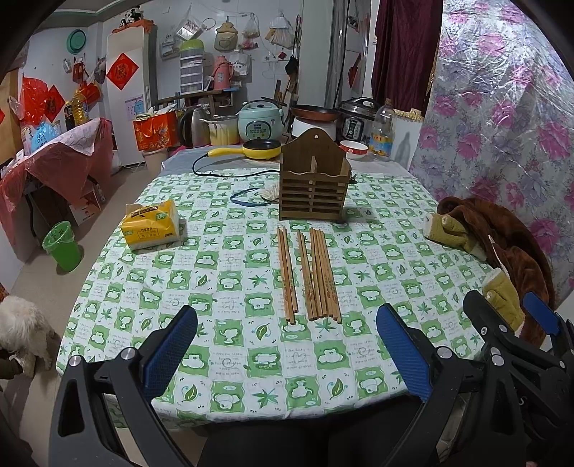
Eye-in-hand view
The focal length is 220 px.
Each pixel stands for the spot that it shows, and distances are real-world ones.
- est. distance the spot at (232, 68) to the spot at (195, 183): 1825 mm
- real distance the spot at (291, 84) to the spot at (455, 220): 2257 mm
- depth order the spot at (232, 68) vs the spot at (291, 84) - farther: the spot at (291, 84)
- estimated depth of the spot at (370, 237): 458 mm
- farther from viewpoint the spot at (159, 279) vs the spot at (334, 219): the spot at (334, 219)
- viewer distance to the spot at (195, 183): 610 mm
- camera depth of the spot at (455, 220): 431 mm
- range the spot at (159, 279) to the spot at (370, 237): 430 mm
